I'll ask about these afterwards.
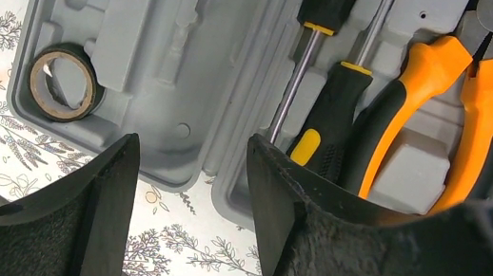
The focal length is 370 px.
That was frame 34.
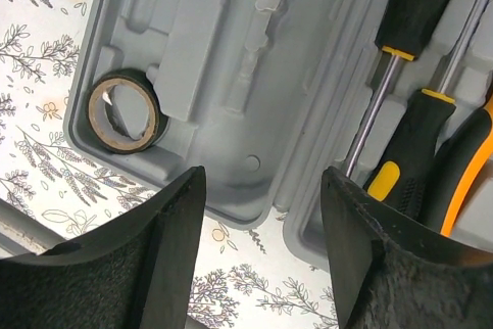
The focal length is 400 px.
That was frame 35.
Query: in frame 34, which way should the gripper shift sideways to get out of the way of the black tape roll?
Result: Right
